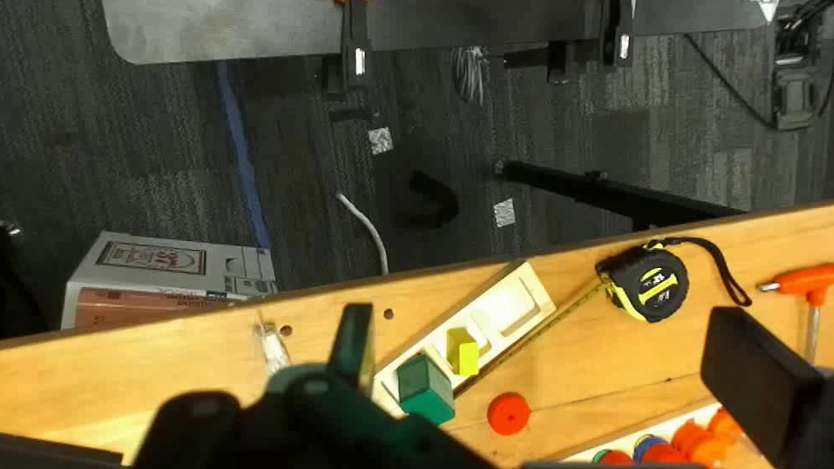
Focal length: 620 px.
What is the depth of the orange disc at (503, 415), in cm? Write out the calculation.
True size ≈ 3.7 cm
Endpoints: (489, 424), (527, 403)
Apparent size = √((527 - 489)² + (424 - 403)²) = 43 px
Depth = focal length × true size / apparent size = 620 × 3.7 / 43 = 53.3 cm
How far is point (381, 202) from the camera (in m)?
1.40
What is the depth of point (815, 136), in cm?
174.5
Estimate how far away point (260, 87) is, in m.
1.27
